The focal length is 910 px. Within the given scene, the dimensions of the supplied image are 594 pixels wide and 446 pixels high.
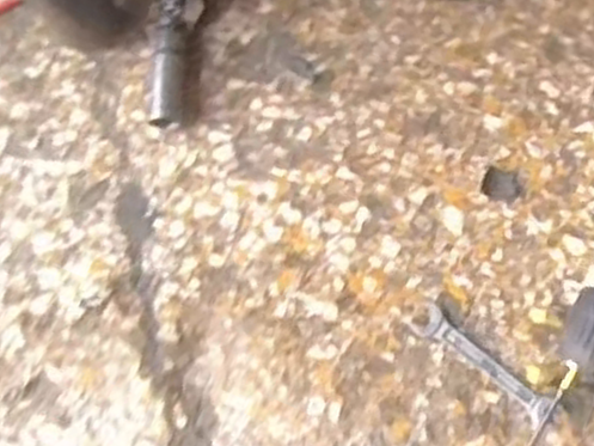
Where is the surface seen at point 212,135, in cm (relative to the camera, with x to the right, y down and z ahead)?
(-5.9, -6.2, 64.8)

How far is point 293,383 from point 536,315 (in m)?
0.165

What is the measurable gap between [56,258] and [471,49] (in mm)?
323

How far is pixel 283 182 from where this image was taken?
636mm

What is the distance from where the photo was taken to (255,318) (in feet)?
2.015

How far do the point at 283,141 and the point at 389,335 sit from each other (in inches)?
6.07

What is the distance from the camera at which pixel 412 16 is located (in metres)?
0.658

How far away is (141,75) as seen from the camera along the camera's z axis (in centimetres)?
66.1

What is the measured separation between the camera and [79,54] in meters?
0.669

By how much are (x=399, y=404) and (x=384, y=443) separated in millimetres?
26

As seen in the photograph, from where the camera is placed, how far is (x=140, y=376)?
0.612 metres

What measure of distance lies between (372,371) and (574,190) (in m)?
0.186

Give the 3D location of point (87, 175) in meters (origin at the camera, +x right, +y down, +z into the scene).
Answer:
(-0.144, -0.034, 0.647)

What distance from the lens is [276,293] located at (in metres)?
0.618

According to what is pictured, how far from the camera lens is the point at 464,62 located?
644 mm

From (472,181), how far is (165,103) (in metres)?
0.219

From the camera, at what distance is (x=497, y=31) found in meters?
0.650

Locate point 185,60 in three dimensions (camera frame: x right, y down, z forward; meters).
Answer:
(-0.078, -0.115, 0.645)
